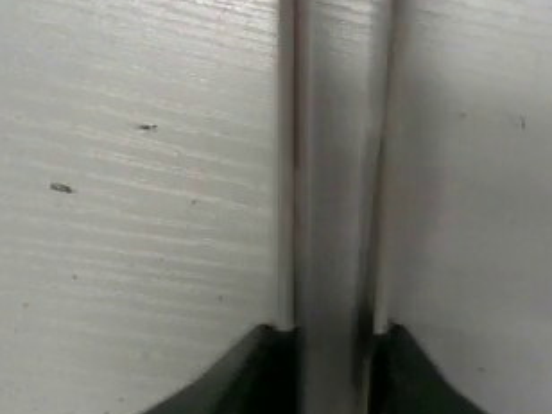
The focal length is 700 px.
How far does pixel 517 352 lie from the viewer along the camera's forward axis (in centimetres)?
14.5

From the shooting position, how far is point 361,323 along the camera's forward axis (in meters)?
0.148

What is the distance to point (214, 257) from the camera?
147 mm

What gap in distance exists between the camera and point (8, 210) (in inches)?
5.89

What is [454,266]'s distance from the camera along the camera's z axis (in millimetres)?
142

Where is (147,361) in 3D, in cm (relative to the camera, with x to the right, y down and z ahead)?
(-2.7, 3.3, 15.4)

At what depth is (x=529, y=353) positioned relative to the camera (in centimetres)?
14.5

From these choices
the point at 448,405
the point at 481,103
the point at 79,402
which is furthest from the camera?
the point at 79,402

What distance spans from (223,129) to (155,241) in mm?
27

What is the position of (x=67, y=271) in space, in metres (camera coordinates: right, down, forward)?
(-0.043, 0.014, 0.151)

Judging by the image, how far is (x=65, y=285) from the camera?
0.498 feet

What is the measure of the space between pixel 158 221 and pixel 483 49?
0.239 feet

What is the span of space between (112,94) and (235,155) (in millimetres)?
26

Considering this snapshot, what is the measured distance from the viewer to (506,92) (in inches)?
5.29

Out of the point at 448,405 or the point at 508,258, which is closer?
the point at 448,405

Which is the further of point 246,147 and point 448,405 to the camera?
point 246,147

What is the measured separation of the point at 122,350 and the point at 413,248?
0.216 feet

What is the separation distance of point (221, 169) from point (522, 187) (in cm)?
6.1

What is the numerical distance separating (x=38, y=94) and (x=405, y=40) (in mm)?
72

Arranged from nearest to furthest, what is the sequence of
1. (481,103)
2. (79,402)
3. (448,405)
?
(448,405), (481,103), (79,402)

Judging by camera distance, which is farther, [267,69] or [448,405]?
[267,69]

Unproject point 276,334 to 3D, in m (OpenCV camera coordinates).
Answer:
(0.000, 0.026, 0.141)

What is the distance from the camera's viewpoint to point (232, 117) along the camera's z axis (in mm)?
141
